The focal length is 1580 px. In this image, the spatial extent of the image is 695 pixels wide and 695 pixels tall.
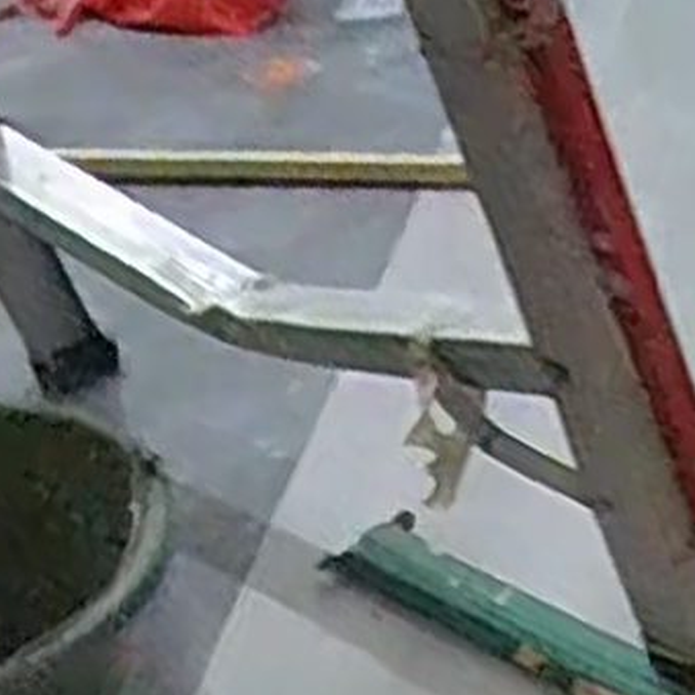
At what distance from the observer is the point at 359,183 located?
132.9 centimetres

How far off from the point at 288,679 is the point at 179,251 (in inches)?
10.76

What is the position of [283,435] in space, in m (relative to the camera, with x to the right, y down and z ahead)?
(-0.046, 0.064, 1.146)

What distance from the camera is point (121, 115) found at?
1741mm

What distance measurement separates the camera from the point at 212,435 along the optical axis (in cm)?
115.2

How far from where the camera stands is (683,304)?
122.2 centimetres

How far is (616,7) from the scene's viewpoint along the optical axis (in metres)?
1.795

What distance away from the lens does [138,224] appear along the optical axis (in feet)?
3.287

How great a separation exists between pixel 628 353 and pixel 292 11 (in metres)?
1.287

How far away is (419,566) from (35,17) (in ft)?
4.199

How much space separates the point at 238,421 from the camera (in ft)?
3.775

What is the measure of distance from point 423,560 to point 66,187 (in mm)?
338

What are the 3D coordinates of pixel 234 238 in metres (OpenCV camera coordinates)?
(-0.093, -0.089, 1.305)

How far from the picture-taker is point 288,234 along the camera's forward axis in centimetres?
131.0

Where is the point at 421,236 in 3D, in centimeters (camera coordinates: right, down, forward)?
(6.2, -9.2, 133.7)

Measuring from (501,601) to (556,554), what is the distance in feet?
0.135

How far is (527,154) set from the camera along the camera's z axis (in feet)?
2.133
